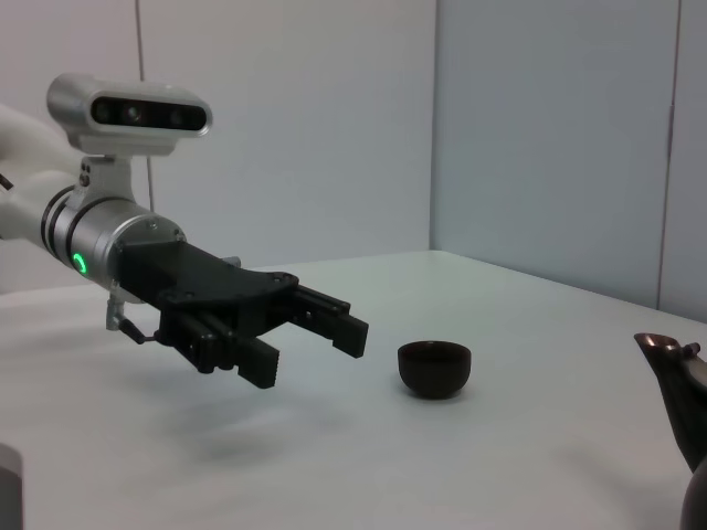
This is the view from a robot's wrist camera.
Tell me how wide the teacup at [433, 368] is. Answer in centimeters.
4.8 centimeters
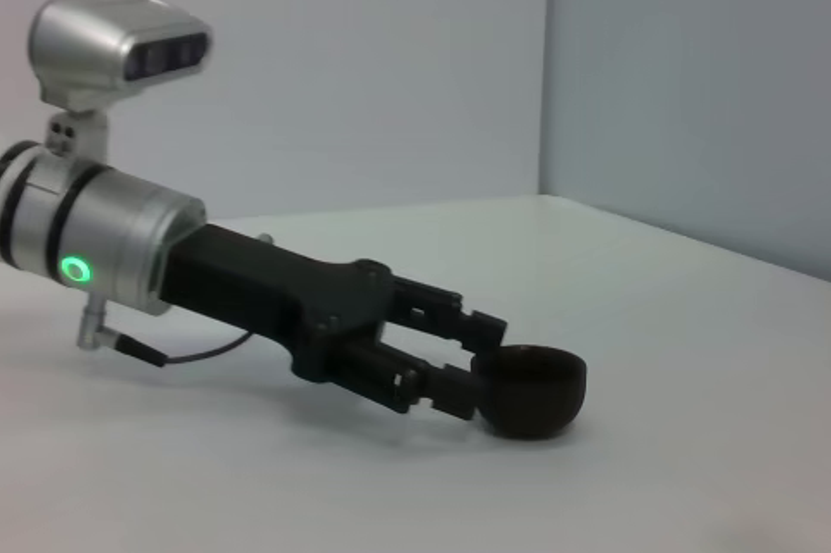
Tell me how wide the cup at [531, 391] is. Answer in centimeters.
4.6 centimeters
